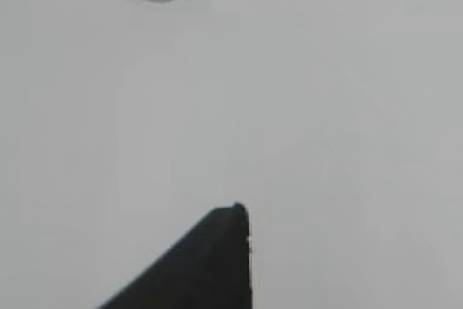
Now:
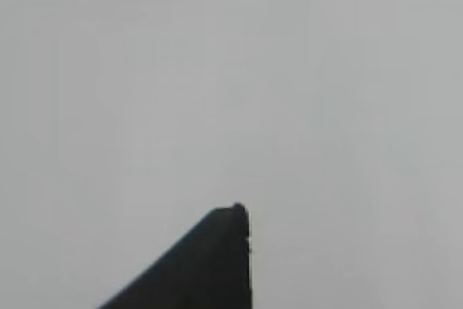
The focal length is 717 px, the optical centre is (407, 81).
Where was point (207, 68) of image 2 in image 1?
[208, 116]
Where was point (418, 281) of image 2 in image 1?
out of view
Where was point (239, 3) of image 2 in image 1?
[239, 53]
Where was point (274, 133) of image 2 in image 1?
[273, 180]
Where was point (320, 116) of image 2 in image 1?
[318, 162]
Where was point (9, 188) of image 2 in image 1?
[14, 236]
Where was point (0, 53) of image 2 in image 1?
[7, 103]
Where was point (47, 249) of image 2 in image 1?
[50, 296]
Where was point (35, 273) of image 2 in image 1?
out of view
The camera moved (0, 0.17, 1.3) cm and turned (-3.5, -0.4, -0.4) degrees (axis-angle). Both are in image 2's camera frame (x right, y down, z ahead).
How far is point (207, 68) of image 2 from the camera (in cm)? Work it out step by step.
In image 1: (208, 116)
Lens distortion: small
Without the rotation = (208, 116) rotated by (3.5, 0.4, 0.4) degrees = (214, 71)
Parallax in x = 214 - 207 = 7 px, too small to triangulate
Estimated depth ~ 41.3 cm
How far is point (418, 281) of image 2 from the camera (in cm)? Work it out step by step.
In image 1: out of view, so can't triangulate
Estimated depth ~ 34.7 cm
